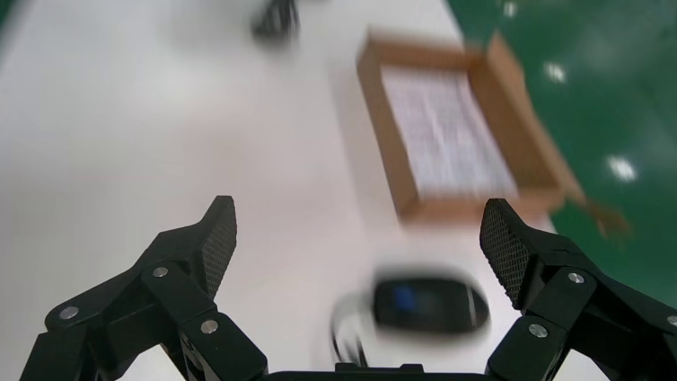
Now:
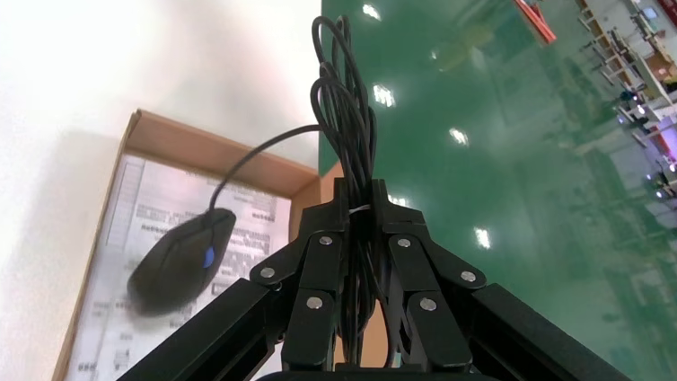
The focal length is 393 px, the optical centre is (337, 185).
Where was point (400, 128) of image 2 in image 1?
hidden
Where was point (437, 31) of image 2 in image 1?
out of view
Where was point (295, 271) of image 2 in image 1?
on the gripper
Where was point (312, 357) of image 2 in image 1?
on the gripper
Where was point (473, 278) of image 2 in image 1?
on the gripper
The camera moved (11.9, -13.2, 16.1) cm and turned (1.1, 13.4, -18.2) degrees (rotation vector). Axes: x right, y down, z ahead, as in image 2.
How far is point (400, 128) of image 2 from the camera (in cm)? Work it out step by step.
Same point in image 1: hidden, so can't triangulate
Estimated depth ≈ 197.5 cm
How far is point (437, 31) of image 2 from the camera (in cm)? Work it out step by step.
Same point in image 1: out of view, so can't triangulate
Estimated depth ≈ 268.9 cm
